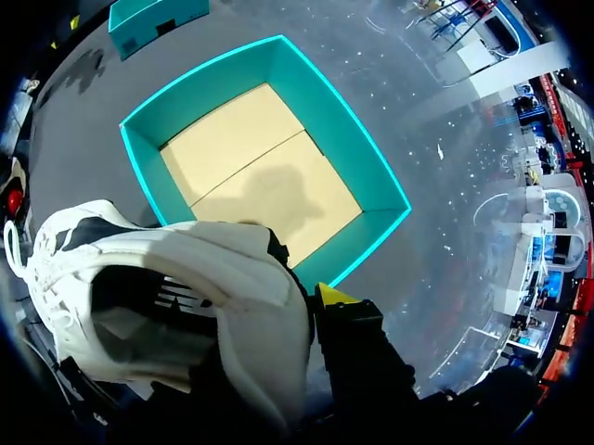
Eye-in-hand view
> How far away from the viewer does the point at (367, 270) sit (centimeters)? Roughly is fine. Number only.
42
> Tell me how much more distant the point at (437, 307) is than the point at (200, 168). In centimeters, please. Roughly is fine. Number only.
18
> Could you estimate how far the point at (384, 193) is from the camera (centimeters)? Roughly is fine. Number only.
31
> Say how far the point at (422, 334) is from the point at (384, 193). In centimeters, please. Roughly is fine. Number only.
57
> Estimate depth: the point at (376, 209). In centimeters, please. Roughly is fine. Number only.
36
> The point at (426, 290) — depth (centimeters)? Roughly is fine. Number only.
48
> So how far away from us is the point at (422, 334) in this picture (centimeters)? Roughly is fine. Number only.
49
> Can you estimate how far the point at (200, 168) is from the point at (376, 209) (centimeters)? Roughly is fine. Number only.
34
